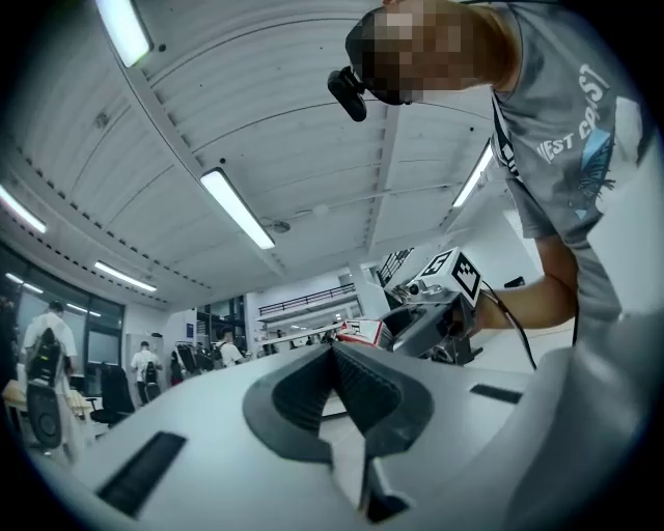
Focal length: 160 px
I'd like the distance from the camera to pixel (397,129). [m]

About 1.20 m

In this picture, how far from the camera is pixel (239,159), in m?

About 1.65 m

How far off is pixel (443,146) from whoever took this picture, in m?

About 1.25 m

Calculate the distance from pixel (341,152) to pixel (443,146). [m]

About 1.17 m

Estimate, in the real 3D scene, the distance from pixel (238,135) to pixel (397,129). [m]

About 1.72 m

